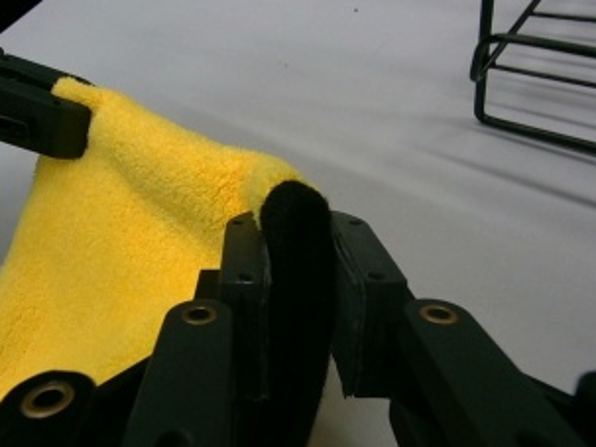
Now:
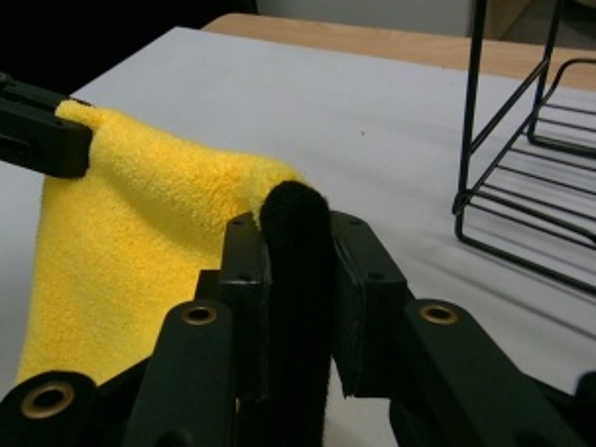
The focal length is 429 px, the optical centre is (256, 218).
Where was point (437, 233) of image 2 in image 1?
[452, 117]
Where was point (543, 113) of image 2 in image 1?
out of view
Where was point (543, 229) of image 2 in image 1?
[594, 96]
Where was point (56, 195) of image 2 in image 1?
moved
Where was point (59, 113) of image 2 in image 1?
moved
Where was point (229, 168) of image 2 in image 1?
moved
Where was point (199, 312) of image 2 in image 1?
on the gripper
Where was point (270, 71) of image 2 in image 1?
out of view
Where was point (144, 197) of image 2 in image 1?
moved
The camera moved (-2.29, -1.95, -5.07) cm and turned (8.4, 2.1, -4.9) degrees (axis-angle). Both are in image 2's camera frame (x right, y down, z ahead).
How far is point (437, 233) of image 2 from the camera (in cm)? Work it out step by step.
Match in image 1: (452, 117)
Lens distortion: small
Without the rotation = (452, 117) rotated by (-8.4, -2.1, 4.9) degrees = (435, 198)
Disparity in y = 198 - 233 = -35 px
Pixels from centre = 198 - 218 = -20 px
Depth = (focal length * move down - pixels from centre * move ahead) / disparity = (429 * (-1.95) - (-20) * (-5.07)) / (-35) = (-836.55 - 101.4) / (-35) = -937.95 / (-35) = 26.8 cm
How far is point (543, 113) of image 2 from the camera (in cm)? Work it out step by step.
Match in image 1: out of view, so can't triangulate
Estimated depth ~ 31.7 cm
